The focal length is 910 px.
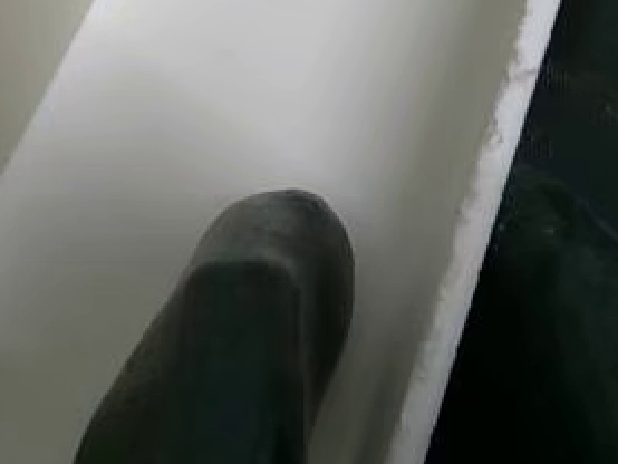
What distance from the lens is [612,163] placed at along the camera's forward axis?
115 millimetres

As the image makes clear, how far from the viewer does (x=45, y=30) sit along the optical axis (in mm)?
139

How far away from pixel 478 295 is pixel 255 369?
23 mm

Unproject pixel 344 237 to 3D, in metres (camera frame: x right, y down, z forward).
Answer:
(0.004, 0.000, 0.111)

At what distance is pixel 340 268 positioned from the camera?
97 mm

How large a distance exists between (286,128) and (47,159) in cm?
3.7

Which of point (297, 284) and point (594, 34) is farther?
point (594, 34)

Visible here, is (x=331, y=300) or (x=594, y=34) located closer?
(x=331, y=300)

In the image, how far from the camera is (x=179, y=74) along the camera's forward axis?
5.51 inches

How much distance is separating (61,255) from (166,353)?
0.217ft

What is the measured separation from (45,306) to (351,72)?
0.183 ft

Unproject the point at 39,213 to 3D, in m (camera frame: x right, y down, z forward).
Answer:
(-0.040, -0.003, 0.133)

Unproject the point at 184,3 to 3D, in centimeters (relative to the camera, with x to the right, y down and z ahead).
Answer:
(-2.1, -3.8, 14.6)

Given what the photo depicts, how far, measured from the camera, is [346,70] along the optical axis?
5.29 inches

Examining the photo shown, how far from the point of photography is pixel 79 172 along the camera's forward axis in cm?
13.5

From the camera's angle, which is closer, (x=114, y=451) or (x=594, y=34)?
(x=114, y=451)

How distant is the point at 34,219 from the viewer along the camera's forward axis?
13.3cm

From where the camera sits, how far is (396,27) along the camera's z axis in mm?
136

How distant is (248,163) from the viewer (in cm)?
13.1

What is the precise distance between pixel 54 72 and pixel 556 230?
97 millimetres
